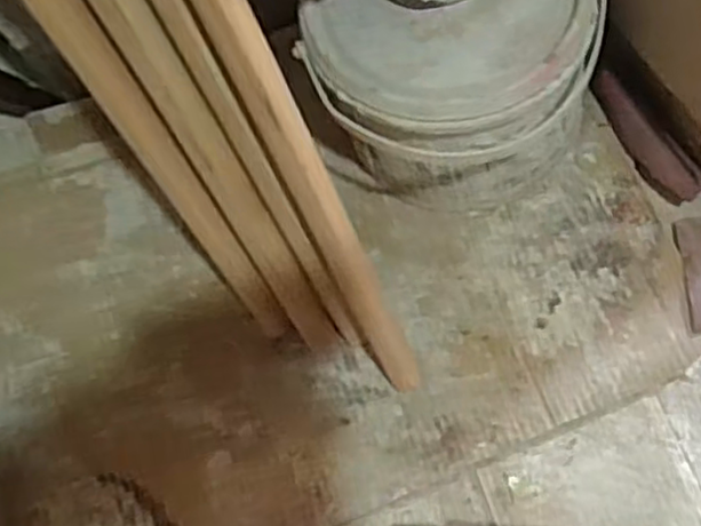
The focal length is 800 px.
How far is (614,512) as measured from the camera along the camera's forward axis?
47.9 centimetres

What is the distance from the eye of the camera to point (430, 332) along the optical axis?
547 millimetres

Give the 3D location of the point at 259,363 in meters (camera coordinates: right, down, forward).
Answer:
(-0.056, 0.067, 0.564)

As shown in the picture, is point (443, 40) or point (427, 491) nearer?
point (443, 40)

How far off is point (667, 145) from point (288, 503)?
354mm

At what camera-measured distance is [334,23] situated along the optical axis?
492mm

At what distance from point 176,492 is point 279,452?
68mm

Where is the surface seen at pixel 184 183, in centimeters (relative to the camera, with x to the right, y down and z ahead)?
(-8.5, -4.3, 46.5)

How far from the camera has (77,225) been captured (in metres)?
0.625

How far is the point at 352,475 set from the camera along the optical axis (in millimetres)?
531

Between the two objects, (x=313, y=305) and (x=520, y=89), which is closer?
(x=520, y=89)

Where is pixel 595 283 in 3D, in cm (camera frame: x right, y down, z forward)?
(17.0, 1.4, 53.1)

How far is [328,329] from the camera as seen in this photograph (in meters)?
0.544

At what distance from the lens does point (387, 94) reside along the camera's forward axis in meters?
0.463

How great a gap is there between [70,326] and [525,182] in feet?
1.075

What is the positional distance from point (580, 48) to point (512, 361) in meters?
0.207

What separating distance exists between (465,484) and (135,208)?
308 millimetres

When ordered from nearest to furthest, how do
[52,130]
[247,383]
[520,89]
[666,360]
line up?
1. [520,89]
2. [666,360]
3. [247,383]
4. [52,130]

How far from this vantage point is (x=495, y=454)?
20.11 inches

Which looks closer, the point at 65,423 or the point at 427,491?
the point at 427,491

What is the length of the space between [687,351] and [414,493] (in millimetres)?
202

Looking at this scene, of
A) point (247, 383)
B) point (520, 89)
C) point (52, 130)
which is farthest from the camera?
point (52, 130)

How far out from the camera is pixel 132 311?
599 mm
